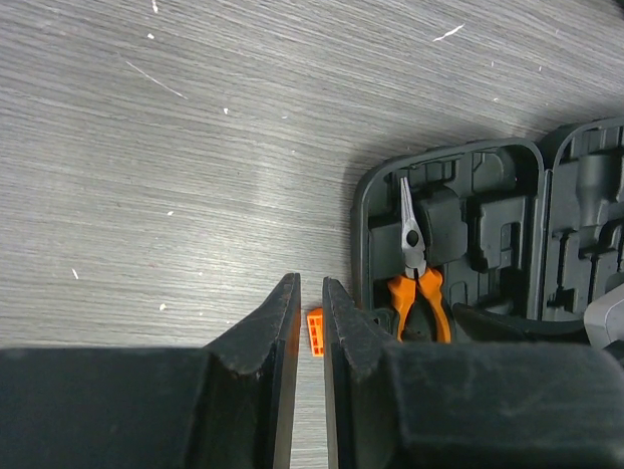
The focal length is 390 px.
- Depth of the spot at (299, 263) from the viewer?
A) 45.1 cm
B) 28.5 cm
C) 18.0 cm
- B
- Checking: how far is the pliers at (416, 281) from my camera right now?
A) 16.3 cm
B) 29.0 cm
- B
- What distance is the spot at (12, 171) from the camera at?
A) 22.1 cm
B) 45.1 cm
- A
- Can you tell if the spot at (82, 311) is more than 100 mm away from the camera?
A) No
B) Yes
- B
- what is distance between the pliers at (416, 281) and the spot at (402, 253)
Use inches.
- 1.1 in
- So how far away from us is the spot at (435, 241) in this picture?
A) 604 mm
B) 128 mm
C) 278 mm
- C
